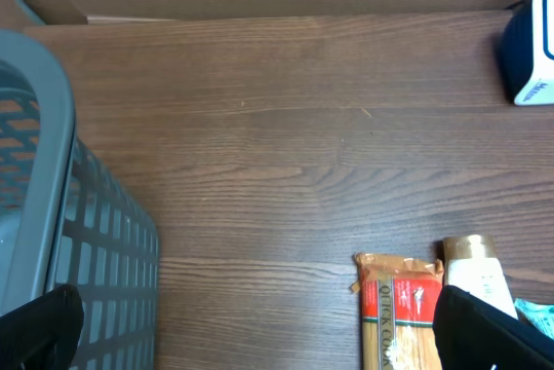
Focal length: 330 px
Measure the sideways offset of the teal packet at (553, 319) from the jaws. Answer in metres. right by 0.304 m
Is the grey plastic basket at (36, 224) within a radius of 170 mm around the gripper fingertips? yes
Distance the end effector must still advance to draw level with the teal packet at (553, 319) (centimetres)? about 17.0 cm
